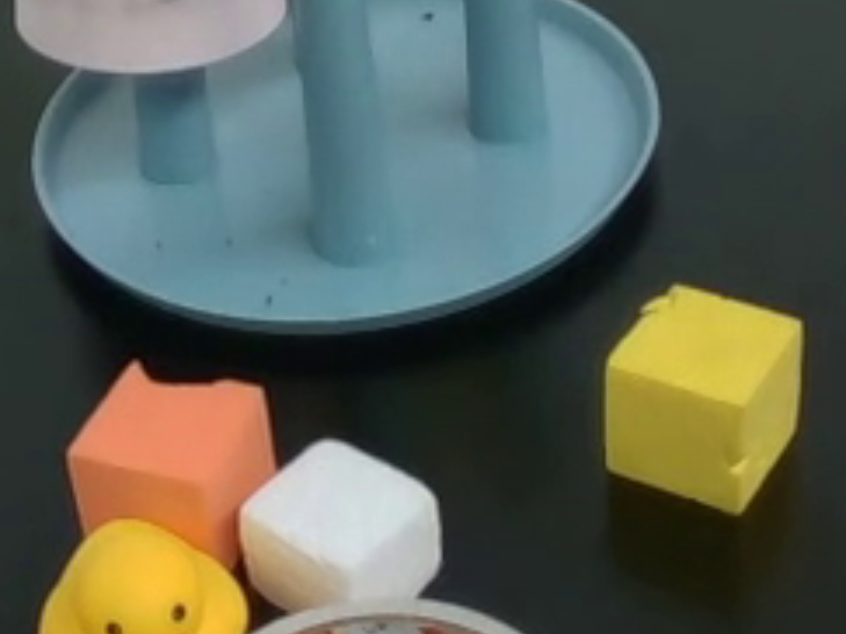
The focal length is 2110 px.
The white cube @ column 339, row 527 is roughly 5 cm across.
A straight line from the rubber duck @ column 147, row 611 to the orange cube @ column 161, row 454 would be 5 cm long.
